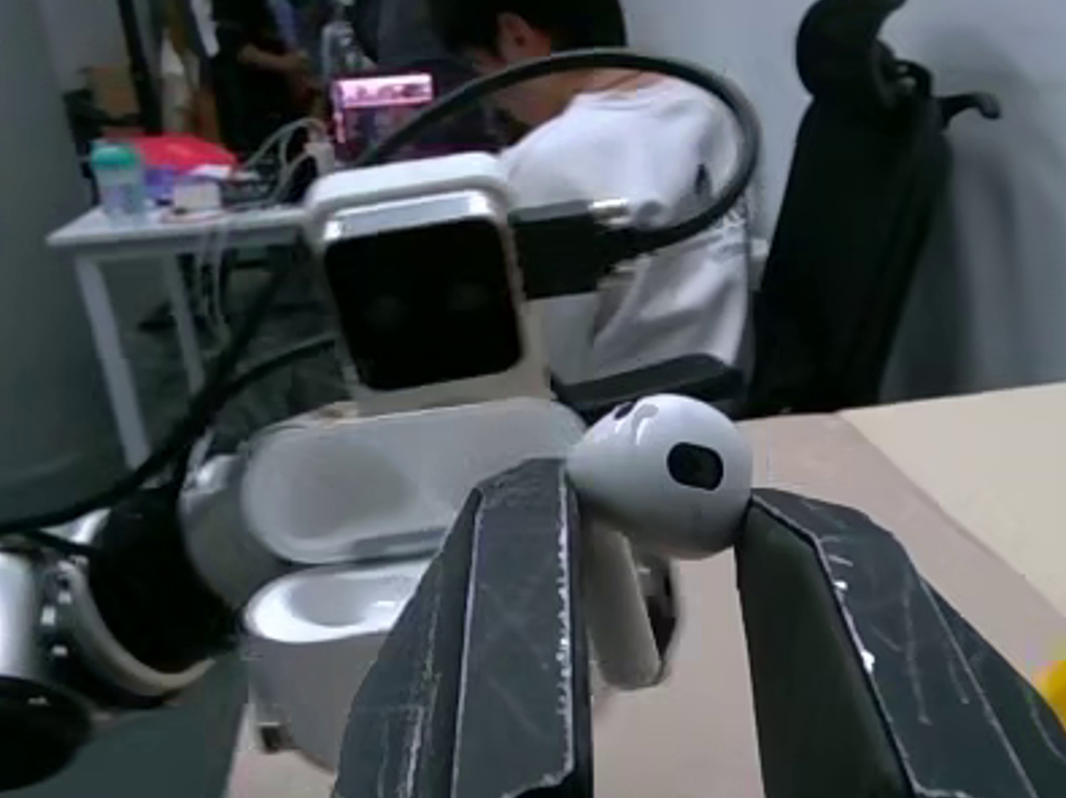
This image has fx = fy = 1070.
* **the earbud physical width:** 0.6 inches
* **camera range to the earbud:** 3.8 inches
